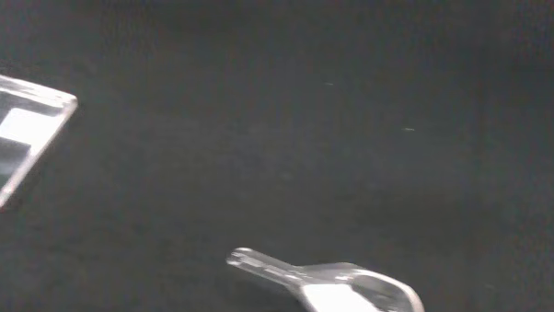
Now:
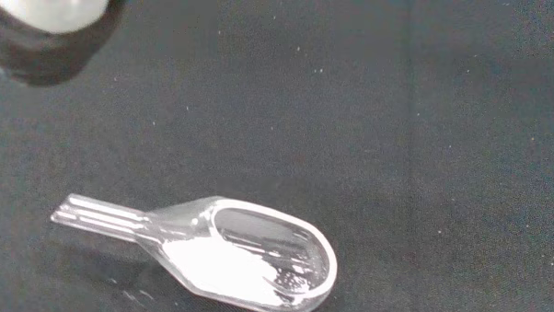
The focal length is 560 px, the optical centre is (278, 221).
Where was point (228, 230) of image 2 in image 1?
[352, 289]
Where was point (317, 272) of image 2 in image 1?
out of view
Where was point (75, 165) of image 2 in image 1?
[233, 211]
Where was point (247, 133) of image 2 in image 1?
[353, 192]
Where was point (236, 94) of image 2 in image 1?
[344, 154]
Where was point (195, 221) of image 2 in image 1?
[331, 281]
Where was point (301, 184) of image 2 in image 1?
[392, 241]
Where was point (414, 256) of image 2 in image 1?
[469, 308]
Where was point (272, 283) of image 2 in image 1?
out of view
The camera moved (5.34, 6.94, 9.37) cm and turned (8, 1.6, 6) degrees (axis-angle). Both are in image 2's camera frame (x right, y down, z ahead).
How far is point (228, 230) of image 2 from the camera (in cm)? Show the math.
In image 1: (352, 289)
Lens distortion: small
Without the rotation = (352, 289) rotated by (-8, -1.6, -6) degrees = (349, 362)
Parallax in y = 362 - 230 = 132 px
Pixels from centre = 362 - 221 = 141 px
Depth = (focal length * move down - pixels from centre * move ahead) / parallax = (560 * 6.94 - 141 * 9.37) / 132 = (3886.4 - 1321.17) / 132 = 2565.23 / 132 = 19.4 cm
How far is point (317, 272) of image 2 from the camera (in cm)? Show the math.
In image 1: out of view, so can't triangulate
Depth by eye: about 19.7 cm
